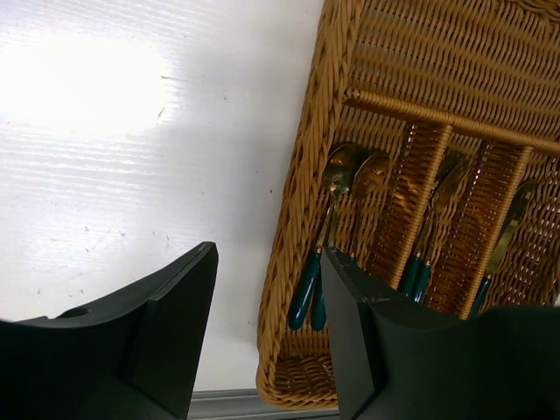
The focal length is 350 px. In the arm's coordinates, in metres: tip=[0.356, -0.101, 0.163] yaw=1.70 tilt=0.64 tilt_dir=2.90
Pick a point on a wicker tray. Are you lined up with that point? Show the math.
Wicker tray: at (415, 80)
Where the gripper would land if lowered straight down: (227, 183)
Gap right in the image ≈ 0.162 m
Gap up in the image ≈ 0.084 m
Image right, in the arm's axes = (cos(yaw), sin(yaw)) = (cos(1.70), sin(1.70)) = (-0.129, 0.992)
Image up, in the arm's axes = (-sin(yaw), cos(yaw)) = (-0.992, -0.129)
Move = gap right × image right + gap up × image up = 0.162 × (-0.129, 0.992) + 0.084 × (-0.992, -0.129) = (-0.104, 0.150) m
Goal = tip + move = (0.356, -0.101) + (-0.104, 0.150) = (0.252, 0.049) m
Length of the move = √((-0.104)² + 0.150²) = 0.183 m
Lined up (within 0.02 m)? 0.183 ≥ 0.02, so no
